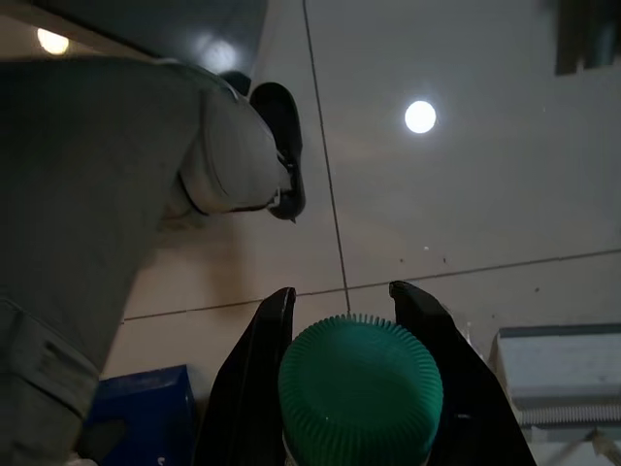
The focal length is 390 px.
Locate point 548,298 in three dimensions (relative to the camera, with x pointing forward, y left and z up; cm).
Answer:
(59.7, -36.2, -10.7)

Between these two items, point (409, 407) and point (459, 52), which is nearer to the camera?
point (409, 407)

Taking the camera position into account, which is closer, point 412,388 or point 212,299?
point 412,388

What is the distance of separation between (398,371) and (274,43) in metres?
0.549

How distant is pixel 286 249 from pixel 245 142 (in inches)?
14.67

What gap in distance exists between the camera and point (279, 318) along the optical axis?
8.5cm

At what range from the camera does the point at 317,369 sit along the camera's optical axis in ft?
0.229

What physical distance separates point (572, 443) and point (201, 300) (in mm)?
583

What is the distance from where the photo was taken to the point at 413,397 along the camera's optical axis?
0.065 m

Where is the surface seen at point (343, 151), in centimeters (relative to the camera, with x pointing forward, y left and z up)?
(57.4, -4.7, 11.1)

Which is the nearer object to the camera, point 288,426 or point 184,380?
point 288,426

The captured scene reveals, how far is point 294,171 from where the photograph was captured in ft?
1.821

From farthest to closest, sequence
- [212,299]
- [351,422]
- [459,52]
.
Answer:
1. [212,299]
2. [459,52]
3. [351,422]

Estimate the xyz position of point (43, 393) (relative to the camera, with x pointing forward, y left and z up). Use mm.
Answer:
(98, 67, -41)

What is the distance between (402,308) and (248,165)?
181 mm

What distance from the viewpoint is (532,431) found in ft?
1.811

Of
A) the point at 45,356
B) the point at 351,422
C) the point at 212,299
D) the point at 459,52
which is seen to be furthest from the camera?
the point at 212,299

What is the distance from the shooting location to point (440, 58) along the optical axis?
0.536 m

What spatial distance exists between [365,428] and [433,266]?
57.4 centimetres

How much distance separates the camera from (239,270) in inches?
24.39

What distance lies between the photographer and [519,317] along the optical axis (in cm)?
60.6

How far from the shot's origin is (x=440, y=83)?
544 millimetres
